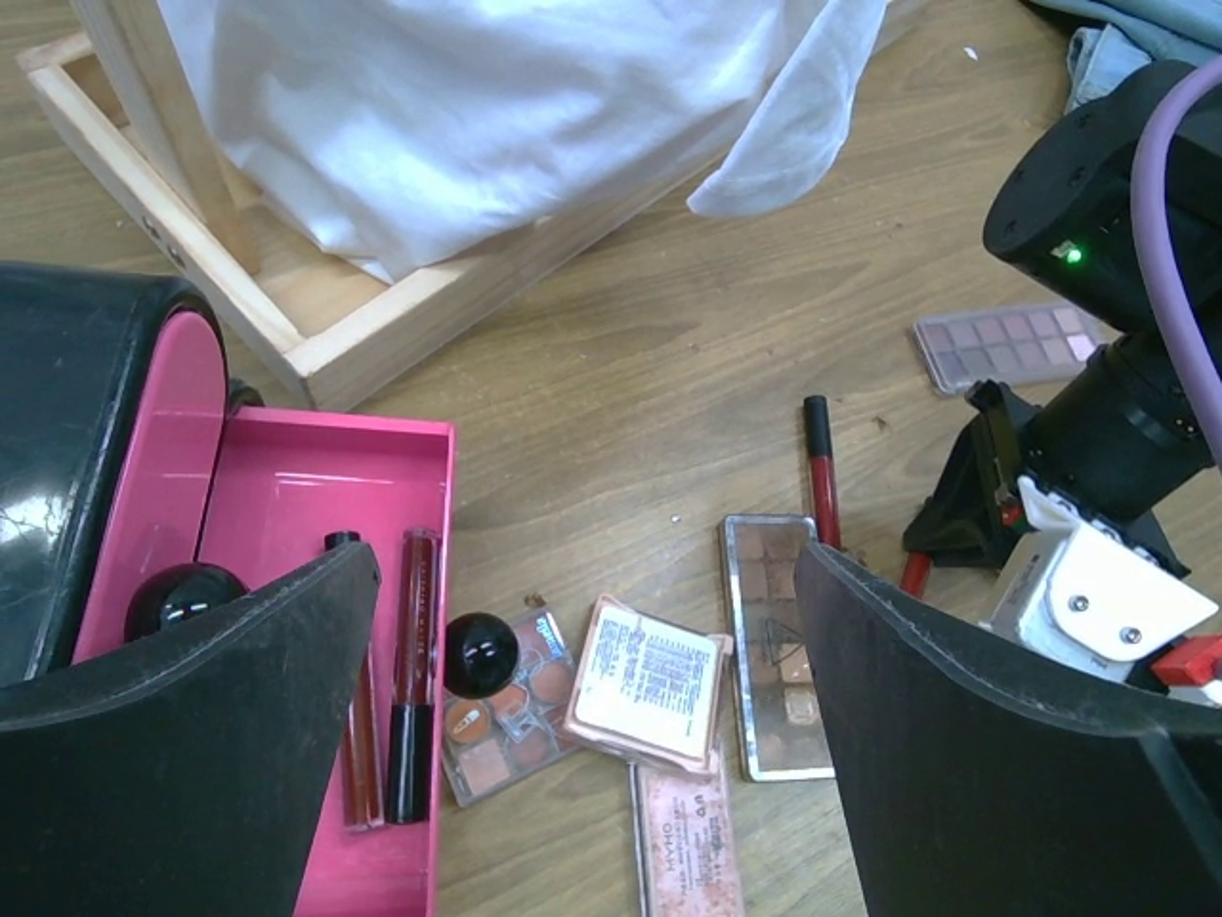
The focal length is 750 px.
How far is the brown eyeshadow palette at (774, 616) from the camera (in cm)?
36.4
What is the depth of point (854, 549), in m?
0.405
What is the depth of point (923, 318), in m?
0.474
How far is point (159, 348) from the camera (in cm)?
19.5
